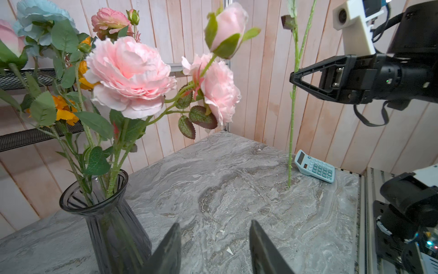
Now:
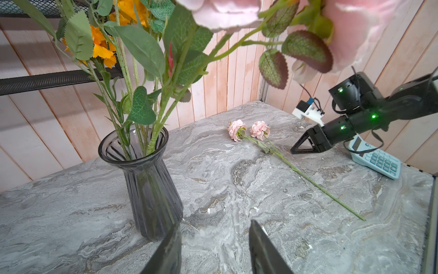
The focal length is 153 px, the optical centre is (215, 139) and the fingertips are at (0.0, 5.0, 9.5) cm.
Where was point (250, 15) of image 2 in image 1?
[155, 109]
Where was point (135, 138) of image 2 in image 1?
[97, 184]
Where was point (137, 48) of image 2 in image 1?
[92, 123]
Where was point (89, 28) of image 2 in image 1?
[52, 100]
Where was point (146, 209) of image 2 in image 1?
[112, 256]
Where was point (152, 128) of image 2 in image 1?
[110, 175]
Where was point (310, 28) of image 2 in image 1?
[201, 104]
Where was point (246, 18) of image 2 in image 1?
[153, 110]
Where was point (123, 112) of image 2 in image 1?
[85, 163]
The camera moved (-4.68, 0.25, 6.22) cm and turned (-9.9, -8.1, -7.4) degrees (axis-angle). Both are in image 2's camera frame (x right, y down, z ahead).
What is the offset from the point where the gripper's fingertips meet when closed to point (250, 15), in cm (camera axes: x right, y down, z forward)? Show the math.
In image 1: (155, 109)
Lens distortion: small
Corrected for the turn = (155, 109) rotated by (9.9, 8.1, 7.4) degrees = (182, 76)
Disparity in x = 182 − 250 = -68 px
Pixels from centre = 182 − 215 = -33 px
Depth = (focal length × move right − pixels from centre × move ahead) ÷ disparity = (153 × (-4.68) − (-33) × 6.22) ÷ (-68) = (-716.04 − (-205.26)) ÷ (-68) = -510.78 ÷ (-68) = 7.5 cm
Right of the camera ≈ 1.7 cm
Down from the camera ≈ -5.7 cm
From the fingertips = (right, down, depth) − fingertips = (1.7, -5.7, 7.5) − (0.0, 5.0, 9.5) = (1.7, -10.7, -2.0) cm
Between the fingers? no
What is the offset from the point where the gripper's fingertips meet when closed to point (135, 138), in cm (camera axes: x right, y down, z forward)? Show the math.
In image 1: (97, 184)
Lens distortion: small
Corrected for the turn = (97, 184) rotated by (9.9, 8.1, 7.4) degrees = (128, 141)
Disparity in x = 128 − 135 = -7 px, too small to triangulate
Estimated depth ≈ 25.0 cm
Right of the camera ≈ -13.0 cm
Down from the camera ≈ -0.3 cm
From the fingertips = (right, down, depth) − fingertips = (-13.0, -0.3, 25.0) − (0.0, 5.0, 9.5) = (-13.0, -5.3, 15.5) cm
Between the fingers? no
